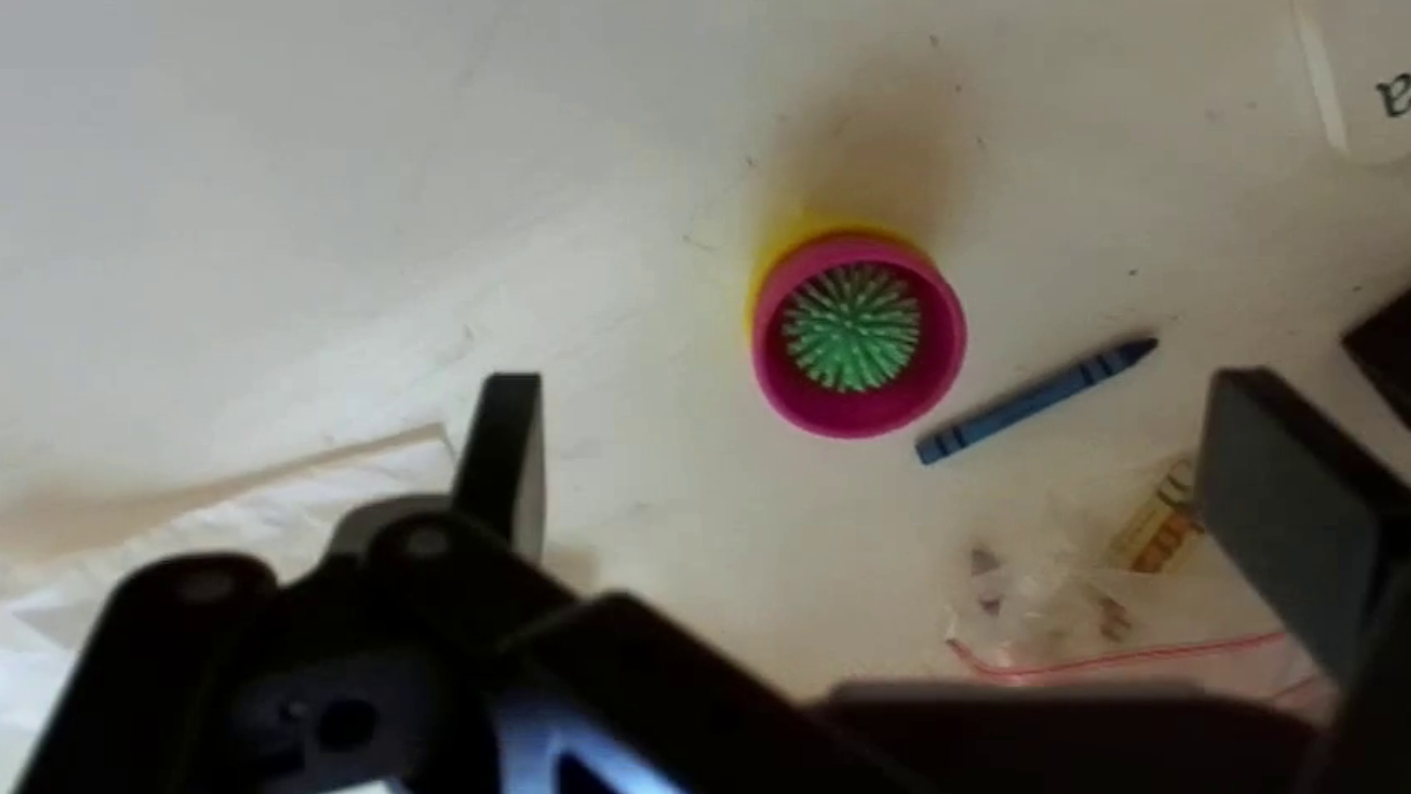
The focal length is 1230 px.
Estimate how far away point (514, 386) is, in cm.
14.9
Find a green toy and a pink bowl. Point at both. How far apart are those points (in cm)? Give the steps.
Green toy: pixel (853, 316), depth: about 34.2 cm
Pink bowl: pixel (838, 413), depth: about 35.1 cm
Gap in the image plane: about 2.8 cm
Depth gap = 35.1 - 34.2 = 0.9 cm
Straight-line distance = sqrt(gap in the image plane^2 + depth gap^2) = sqrt(2.8^2 + 0.9^2) = 2.9 cm
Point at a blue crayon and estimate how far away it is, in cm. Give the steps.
Position in the image: (1084, 375)
Edges: (919, 454), (1156, 341)
Size in pixels = sqrt((1156 - 919)^2 + (454 - 341)^2) = 263 px
True size: about 8.5 cm
Distance from the camera = focal length * true size / size in pixels = 1230 * 8.5 / 263 = 39.8 cm
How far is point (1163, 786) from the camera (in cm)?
8.6
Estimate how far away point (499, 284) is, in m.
0.387
